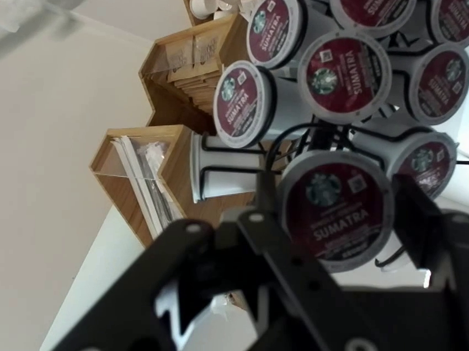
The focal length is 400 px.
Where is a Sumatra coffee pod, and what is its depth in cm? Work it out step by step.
Pixel: (336, 213)
Opposite edges: (335, 151), (335, 272)
Size in pixels = 272 − 151 = 121 px
Physical size ≈ 4.6 cm
Depth = focal length × physical size / size in pixels = 400 × 4.6 / 121 = 15.2 cm
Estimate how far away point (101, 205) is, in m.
0.573
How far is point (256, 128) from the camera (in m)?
0.218
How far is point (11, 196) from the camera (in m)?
0.552
